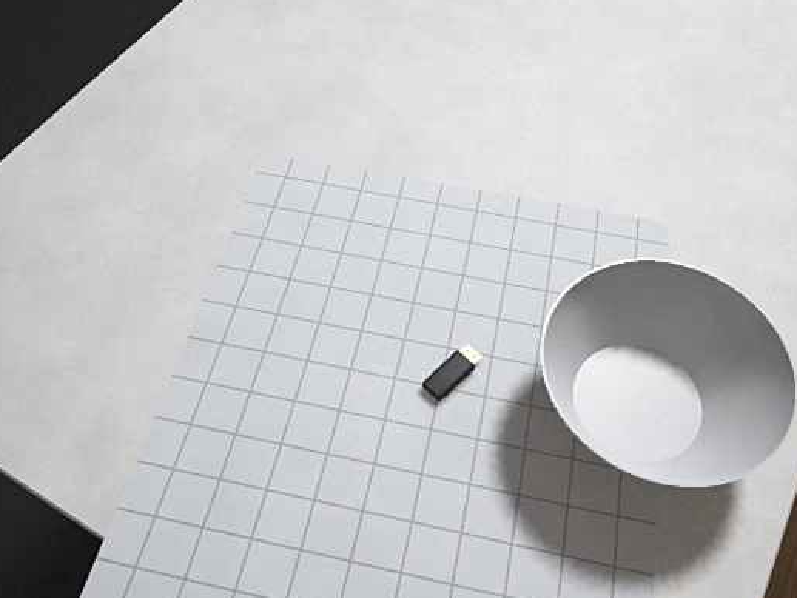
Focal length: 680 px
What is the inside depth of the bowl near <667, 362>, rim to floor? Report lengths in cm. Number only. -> 6
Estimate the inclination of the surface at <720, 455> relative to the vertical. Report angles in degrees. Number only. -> 31
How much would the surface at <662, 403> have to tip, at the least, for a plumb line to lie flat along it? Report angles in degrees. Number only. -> 90
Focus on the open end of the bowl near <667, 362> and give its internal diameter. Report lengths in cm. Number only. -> 15
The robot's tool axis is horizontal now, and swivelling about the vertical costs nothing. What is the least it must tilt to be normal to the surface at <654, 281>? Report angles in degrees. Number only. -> 25
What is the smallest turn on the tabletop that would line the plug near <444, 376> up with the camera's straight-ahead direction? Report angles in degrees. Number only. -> 44
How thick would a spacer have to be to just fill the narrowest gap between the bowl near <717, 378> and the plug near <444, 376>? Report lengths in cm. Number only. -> 5
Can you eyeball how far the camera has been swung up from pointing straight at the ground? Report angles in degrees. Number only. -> 32
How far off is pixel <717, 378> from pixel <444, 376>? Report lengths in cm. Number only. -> 19
